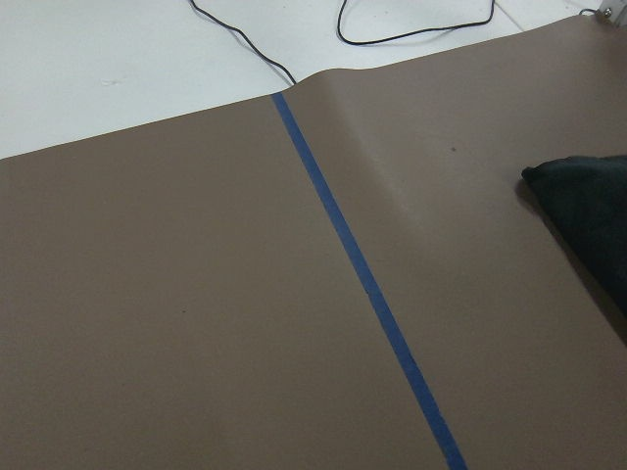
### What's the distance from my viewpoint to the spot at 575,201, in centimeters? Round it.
Around 35 cm.

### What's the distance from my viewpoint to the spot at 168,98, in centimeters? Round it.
Around 56 cm.

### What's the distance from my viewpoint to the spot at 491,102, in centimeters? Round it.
Around 42 cm.

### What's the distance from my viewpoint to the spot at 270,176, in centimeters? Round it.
Around 37 cm.

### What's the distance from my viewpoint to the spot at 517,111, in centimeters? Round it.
Around 41 cm.

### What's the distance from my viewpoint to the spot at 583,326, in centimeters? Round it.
Around 31 cm.

